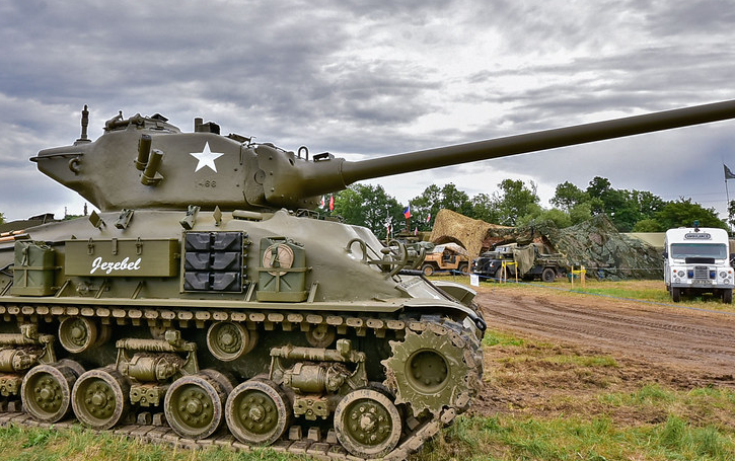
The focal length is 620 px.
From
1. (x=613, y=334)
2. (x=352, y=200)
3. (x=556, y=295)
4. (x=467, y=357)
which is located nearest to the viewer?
(x=467, y=357)

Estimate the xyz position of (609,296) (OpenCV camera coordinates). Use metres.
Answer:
(10.26, 2.79, 26.67)

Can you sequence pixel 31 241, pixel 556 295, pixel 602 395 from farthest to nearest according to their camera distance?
1. pixel 556 295
2. pixel 602 395
3. pixel 31 241

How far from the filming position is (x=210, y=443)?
6987 mm

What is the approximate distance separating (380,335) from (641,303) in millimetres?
20023

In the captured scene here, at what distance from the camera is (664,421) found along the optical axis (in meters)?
8.15

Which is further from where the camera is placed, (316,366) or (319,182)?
(319,182)

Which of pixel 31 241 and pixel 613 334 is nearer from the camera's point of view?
pixel 31 241

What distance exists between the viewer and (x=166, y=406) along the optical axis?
740cm

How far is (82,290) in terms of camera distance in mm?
7483

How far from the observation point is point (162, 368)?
7363 millimetres

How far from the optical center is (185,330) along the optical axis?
25.6 feet

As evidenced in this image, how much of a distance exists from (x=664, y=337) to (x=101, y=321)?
1337 cm

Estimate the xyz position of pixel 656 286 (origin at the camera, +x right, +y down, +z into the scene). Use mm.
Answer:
(15371, 2964, 33544)

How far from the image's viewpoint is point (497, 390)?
9976mm

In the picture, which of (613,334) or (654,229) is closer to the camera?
(613,334)

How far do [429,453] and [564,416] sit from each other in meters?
2.54

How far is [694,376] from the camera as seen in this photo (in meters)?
11.0

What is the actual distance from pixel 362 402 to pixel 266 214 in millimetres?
2756

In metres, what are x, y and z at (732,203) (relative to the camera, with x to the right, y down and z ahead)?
(46.28, -3.49, 79.95)

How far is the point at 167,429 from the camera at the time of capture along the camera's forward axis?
24.7 feet

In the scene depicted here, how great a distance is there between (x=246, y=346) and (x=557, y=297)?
20991 mm

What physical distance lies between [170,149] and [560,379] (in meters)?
7.43
